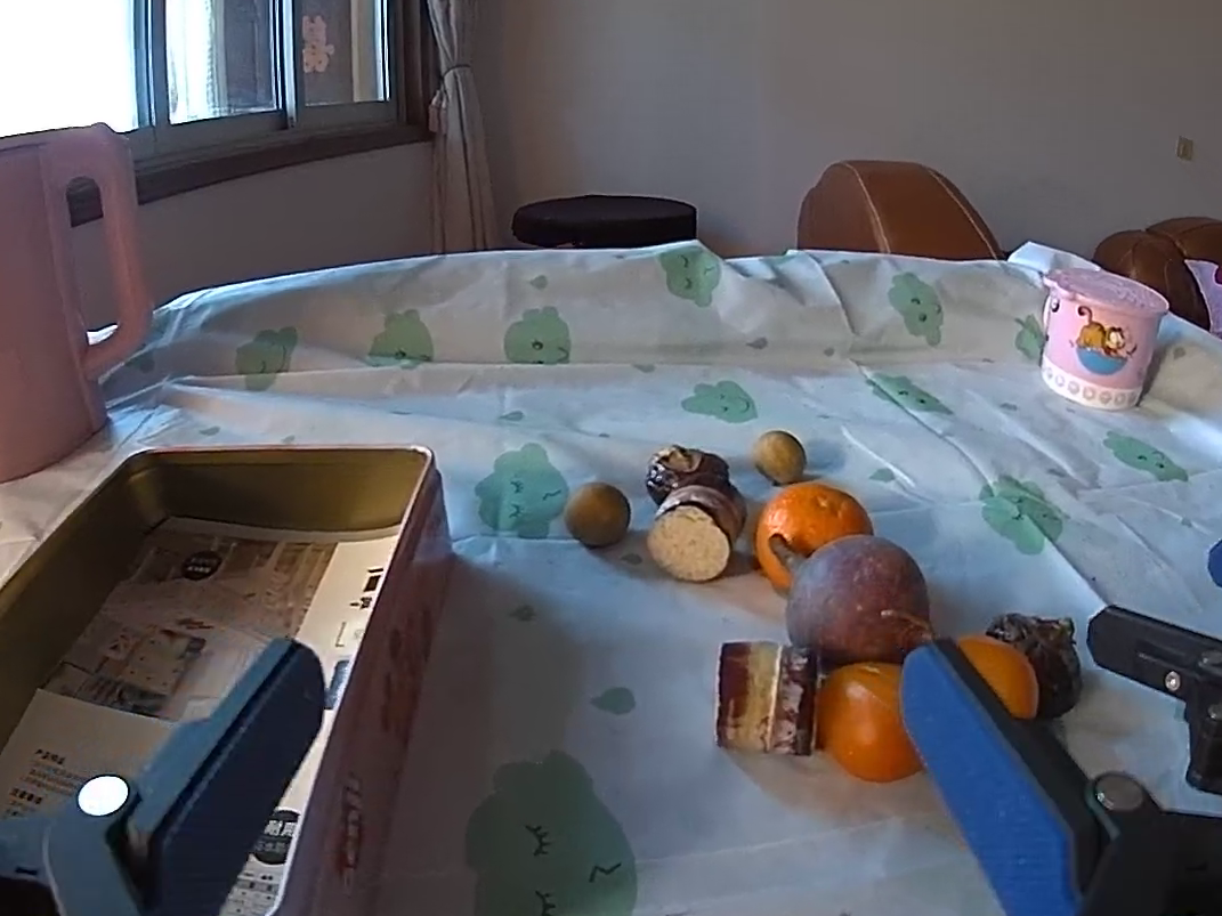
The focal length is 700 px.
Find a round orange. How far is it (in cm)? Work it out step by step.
Position in the image: (803, 518)
Edges: (756, 558), (849, 495)
Apparent span = √((849 − 756)² + (558 − 495)²) = 112 px
Physical span ≈ 4.3 cm
Depth = focal length × physical span / apparent span = 700 × 4.3 / 112 = 26.9 cm
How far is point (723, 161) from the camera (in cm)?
238.6
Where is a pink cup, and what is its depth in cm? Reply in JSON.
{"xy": [1101, 317], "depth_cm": 38.9}
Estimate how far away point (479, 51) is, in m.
2.23
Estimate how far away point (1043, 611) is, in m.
0.23
